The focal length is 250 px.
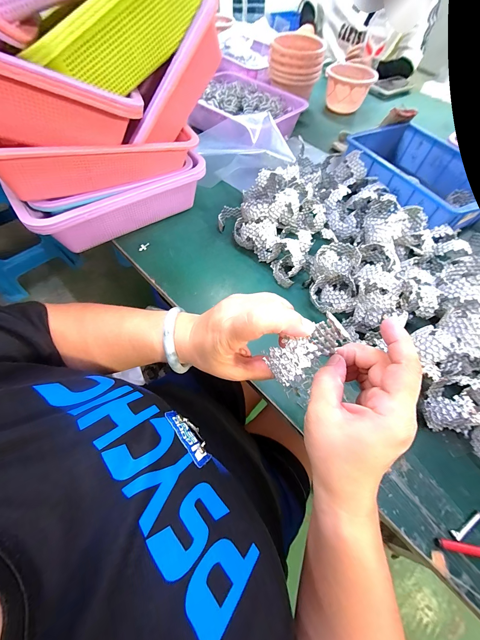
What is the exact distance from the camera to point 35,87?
0.853 ft

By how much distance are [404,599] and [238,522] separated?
994mm

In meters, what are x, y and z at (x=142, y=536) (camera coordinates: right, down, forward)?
(-0.056, 0.123, 0.143)

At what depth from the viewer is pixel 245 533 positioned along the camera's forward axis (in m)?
0.180

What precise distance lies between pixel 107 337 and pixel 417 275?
426mm

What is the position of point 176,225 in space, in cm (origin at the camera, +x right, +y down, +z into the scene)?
(-12.2, -18.4, 48.7)

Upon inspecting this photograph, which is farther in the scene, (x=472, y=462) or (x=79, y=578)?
(x=472, y=462)

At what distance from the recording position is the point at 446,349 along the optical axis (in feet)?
1.031

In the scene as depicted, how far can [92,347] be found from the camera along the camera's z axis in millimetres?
261

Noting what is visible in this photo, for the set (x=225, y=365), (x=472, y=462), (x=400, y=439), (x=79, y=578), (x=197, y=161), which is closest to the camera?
(x=79, y=578)

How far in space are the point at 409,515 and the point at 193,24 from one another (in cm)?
64.0

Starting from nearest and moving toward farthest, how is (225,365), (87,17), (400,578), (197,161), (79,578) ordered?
(79,578)
(225,365)
(87,17)
(197,161)
(400,578)

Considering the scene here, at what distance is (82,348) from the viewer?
26.1 centimetres

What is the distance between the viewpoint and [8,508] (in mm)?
122

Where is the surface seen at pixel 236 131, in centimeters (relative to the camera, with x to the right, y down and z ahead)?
(-0.8, -42.5, 56.5)

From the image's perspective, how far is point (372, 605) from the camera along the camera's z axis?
0.551ft

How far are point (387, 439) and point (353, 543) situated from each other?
0.260 ft

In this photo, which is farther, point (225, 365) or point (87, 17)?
point (87, 17)

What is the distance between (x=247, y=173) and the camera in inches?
23.79

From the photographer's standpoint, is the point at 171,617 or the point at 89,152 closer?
the point at 171,617

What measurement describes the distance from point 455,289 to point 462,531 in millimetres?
283

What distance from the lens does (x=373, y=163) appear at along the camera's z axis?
1.697ft

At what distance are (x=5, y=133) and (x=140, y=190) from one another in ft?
0.512
